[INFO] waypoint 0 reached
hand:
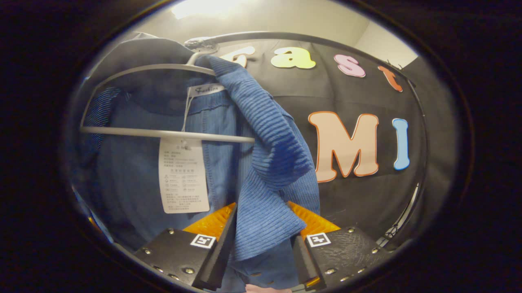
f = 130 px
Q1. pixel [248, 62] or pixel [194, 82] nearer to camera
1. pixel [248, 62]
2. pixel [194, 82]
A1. 2. pixel [194, 82]

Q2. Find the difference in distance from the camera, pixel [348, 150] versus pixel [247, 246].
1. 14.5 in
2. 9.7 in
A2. 1. 14.5 in

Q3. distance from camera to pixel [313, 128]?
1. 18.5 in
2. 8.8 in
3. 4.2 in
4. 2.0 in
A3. 1. 18.5 in

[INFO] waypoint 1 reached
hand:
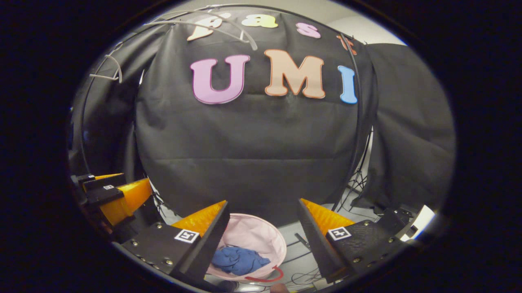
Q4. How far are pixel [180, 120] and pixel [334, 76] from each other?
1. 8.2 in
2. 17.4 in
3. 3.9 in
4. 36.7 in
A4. 4. 36.7 in

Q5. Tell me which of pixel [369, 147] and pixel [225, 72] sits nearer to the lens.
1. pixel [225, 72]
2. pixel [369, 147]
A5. 1. pixel [225, 72]

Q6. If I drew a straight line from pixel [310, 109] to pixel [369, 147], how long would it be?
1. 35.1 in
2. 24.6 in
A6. 1. 35.1 in

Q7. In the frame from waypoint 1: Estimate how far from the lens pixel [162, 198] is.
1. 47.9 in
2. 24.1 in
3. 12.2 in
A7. 2. 24.1 in

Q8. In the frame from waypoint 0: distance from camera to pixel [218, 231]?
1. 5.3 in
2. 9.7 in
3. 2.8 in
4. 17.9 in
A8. 3. 2.8 in

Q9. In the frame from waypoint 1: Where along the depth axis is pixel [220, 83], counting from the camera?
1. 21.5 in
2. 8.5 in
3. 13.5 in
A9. 1. 21.5 in

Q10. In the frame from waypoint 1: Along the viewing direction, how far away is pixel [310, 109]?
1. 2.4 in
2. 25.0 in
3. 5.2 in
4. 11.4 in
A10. 2. 25.0 in

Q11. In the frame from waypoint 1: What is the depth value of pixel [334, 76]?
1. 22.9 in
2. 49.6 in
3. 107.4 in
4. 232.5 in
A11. 1. 22.9 in

